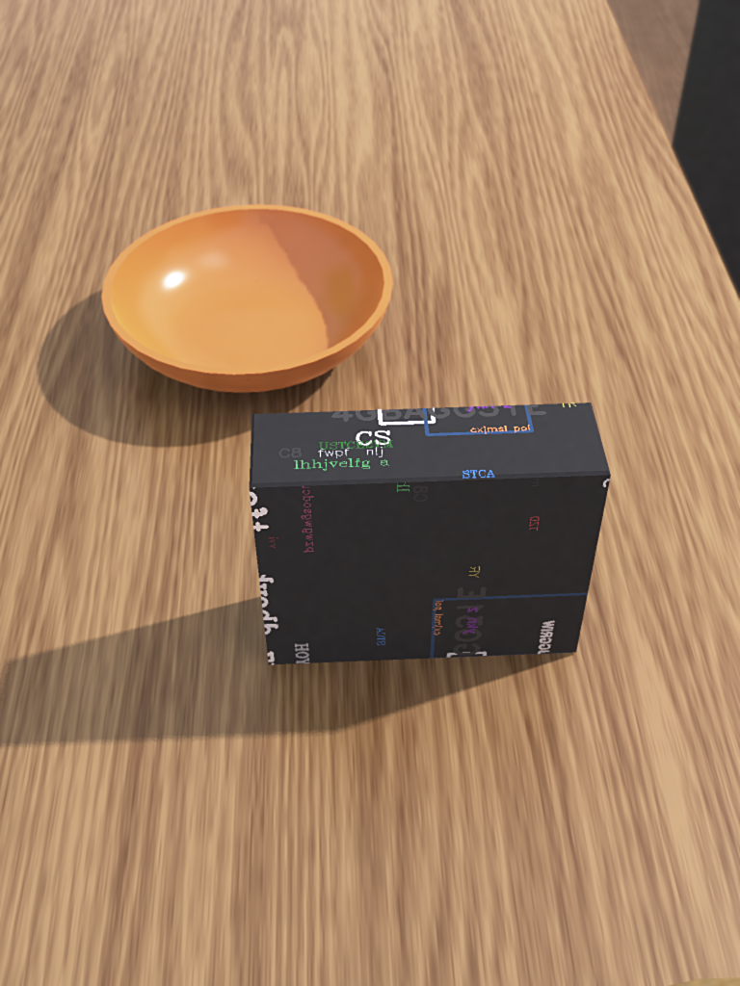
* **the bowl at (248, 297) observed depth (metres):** 0.465
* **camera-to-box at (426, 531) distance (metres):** 0.305
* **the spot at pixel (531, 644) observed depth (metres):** 0.342
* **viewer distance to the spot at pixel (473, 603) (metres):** 0.327
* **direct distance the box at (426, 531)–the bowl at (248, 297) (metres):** 0.193
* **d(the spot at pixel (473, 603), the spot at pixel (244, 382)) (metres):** 0.123
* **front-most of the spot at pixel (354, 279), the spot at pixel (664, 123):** spot at pixel (354, 279)
